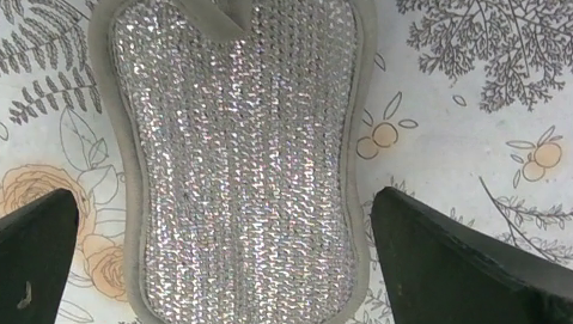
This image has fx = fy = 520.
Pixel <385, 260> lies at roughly 14.4 centimetres from the camera.
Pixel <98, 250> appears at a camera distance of 20.4 centimetres.
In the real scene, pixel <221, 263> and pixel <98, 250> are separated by 5.2 centimetres, point to point.
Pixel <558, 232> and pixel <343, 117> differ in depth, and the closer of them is pixel <343, 117>.
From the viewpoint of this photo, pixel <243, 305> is 20.6 centimetres away.
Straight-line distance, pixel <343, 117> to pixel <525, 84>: 6.7 centimetres.
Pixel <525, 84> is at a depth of 19.1 centimetres.
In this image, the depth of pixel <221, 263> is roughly 19.7 centimetres.
